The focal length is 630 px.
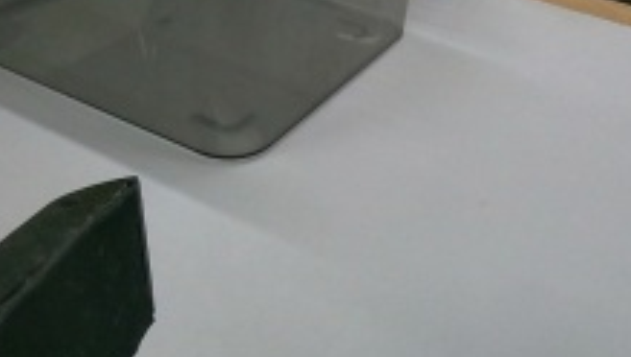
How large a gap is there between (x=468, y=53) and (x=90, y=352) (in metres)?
0.30

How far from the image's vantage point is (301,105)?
27.3cm

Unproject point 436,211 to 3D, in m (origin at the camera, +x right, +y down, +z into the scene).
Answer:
(0.047, 0.013, 0.237)

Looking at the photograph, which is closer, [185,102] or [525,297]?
[525,297]

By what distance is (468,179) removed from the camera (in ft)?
0.83

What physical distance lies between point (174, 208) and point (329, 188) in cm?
5.9

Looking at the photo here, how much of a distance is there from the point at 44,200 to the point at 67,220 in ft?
0.55

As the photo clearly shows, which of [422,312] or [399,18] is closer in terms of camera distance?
[422,312]

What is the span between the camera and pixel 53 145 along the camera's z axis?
0.26 m

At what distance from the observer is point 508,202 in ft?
0.80

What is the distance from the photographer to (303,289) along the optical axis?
0.676 feet

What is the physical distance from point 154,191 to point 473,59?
0.19m

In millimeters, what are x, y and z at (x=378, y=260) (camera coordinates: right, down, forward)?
(22, 28, 217)

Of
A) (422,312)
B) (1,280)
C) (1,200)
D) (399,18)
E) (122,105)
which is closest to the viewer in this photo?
(1,280)

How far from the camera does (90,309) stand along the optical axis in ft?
0.27

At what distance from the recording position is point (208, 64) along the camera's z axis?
0.23 metres

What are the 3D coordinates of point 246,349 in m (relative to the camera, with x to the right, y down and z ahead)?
(-0.020, 0.050, 0.187)

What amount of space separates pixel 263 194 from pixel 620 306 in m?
0.13

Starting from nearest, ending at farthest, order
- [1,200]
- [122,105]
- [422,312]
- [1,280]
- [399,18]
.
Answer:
[1,280] < [422,312] < [1,200] < [122,105] < [399,18]

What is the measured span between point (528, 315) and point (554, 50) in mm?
201

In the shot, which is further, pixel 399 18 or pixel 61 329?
pixel 399 18

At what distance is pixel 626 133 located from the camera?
0.936 ft

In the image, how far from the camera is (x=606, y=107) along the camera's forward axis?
0.992 ft
